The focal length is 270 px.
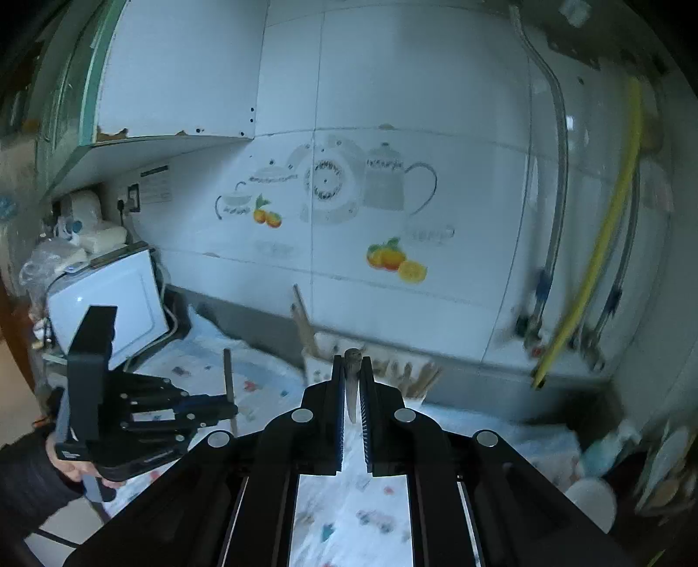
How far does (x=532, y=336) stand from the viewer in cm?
32.4

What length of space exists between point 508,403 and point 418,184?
0.419 meters

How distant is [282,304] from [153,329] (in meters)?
0.392

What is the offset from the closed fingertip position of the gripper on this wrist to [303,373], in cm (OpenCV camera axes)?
(-9.2, 12.1, 39.9)

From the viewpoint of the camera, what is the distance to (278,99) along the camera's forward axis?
358 mm

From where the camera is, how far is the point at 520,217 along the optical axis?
1.044 feet

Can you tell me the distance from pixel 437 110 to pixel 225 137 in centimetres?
33.1

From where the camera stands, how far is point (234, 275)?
548 millimetres

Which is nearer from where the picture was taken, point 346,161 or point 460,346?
point 346,161

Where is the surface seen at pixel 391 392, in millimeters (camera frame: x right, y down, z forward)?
(16, 37, 97)

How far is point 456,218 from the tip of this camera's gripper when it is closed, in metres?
0.313

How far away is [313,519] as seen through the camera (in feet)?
0.890

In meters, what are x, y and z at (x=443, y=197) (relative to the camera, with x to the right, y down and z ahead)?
(0.136, -0.142, 0.350)

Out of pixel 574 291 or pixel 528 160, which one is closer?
pixel 528 160

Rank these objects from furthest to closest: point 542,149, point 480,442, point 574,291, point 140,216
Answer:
1. point 140,216
2. point 574,291
3. point 542,149
4. point 480,442

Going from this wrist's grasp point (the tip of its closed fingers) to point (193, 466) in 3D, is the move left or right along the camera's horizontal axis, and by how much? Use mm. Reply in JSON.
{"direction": "left", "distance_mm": 43}

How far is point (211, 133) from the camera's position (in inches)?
12.29

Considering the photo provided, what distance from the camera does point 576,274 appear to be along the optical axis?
307 mm

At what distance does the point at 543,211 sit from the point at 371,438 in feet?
1.292

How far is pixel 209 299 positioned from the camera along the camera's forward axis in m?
0.600

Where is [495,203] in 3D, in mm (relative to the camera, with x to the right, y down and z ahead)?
(210, -133, 325)

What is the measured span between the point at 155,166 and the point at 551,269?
86.9 centimetres

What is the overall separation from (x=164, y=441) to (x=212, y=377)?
0.401 m

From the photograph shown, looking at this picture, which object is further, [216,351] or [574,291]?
[216,351]

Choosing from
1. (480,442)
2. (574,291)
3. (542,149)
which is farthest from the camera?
(574,291)

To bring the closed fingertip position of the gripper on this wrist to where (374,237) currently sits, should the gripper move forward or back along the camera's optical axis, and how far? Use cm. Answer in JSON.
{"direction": "forward", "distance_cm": 28.2}

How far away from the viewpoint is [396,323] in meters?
0.458
